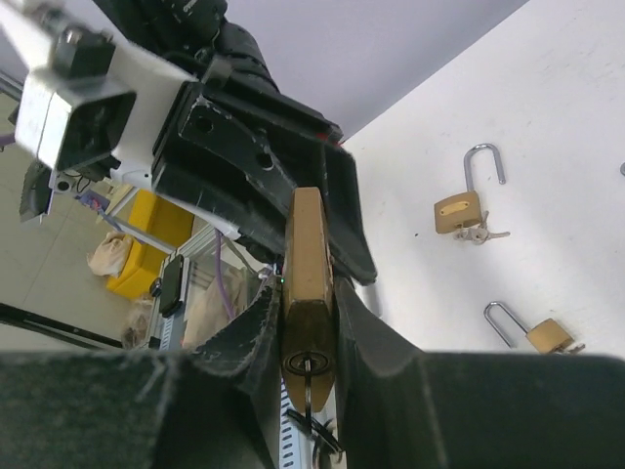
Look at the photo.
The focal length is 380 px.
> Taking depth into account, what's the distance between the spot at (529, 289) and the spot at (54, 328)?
The distance is about 2.705 m.
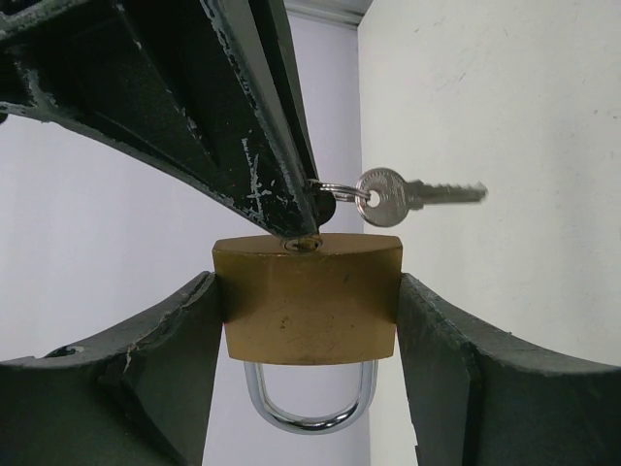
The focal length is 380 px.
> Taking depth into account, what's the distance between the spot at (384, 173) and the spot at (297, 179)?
The distance is about 0.039 m.
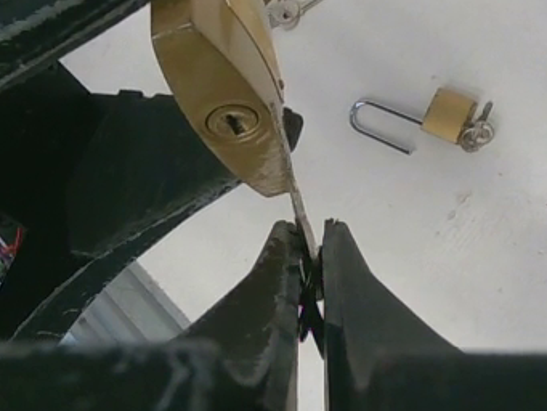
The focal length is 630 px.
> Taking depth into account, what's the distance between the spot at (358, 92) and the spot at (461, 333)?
The distance is about 0.174 m.
